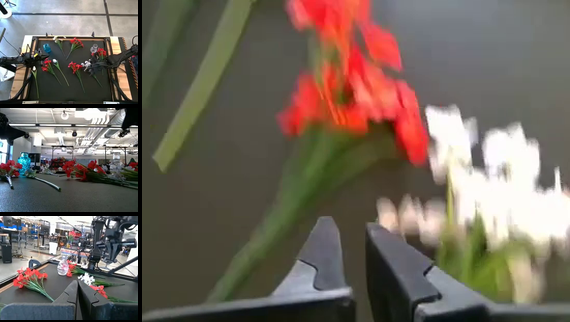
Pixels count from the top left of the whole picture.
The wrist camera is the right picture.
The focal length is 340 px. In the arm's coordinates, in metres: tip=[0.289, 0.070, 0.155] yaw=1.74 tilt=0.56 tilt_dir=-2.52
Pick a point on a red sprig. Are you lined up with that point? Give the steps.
Red sprig: pixel (348, 80)
Spot straight below the gripper: (407, 229)
Gap right in the picture ≈ -0.039 m
Gap up in the picture ≈ 0.113 m
Picture right, in the arm's axes = (cos(yaw), sin(yaw)) = (cos(1.74), sin(1.74)) = (-0.168, 0.986)
Picture up, in the arm's axes = (-sin(yaw), cos(yaw)) = (-0.986, -0.168)
Move = gap right × picture right + gap up × picture up = -0.039 × (-0.168, 0.986) + 0.113 × (-0.986, -0.168) = (-0.105, -0.057) m
New position = tip + move = (0.289, 0.070) + (-0.105, -0.057) = (0.184, 0.013) m
Length of the move = √((-0.105)² + (-0.057)²) = 0.119 m
Lined up (within 0.02 m)? 0.119 ≥ 0.02, so no
